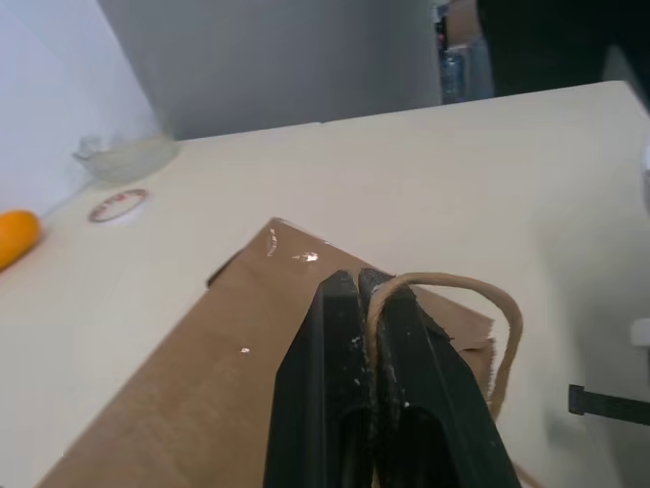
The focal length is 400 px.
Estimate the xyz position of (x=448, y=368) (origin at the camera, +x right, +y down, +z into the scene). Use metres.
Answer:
(0.019, 0.019, 0.063)

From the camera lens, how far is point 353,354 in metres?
0.063

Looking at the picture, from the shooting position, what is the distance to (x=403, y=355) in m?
0.063

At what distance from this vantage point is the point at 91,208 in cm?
64.6

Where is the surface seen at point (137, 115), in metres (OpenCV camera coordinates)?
(-0.387, -0.264, 0.835)

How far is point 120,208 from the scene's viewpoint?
616mm

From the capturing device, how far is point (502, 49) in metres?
0.843

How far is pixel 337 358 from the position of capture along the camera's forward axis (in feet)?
0.206

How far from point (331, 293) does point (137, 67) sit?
93.6 cm

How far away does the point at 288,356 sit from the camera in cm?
6.7

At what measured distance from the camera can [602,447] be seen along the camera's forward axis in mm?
191

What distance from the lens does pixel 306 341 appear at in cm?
6.8

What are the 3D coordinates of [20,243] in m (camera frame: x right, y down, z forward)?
(-0.412, -0.001, 0.546)
